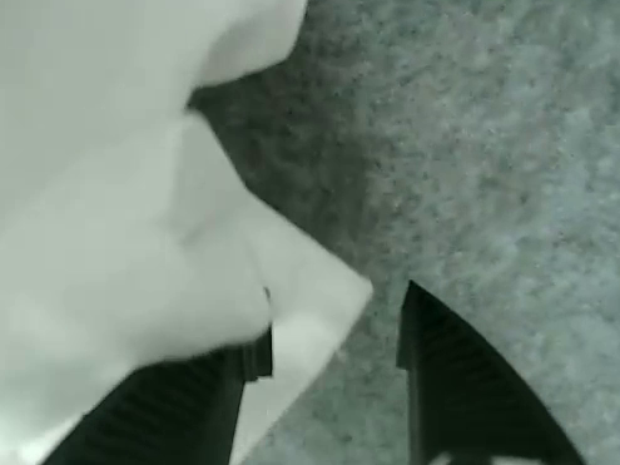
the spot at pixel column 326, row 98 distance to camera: 125 mm
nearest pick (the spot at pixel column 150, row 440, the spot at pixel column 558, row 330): the spot at pixel column 150, row 440
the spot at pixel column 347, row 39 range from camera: 119 mm
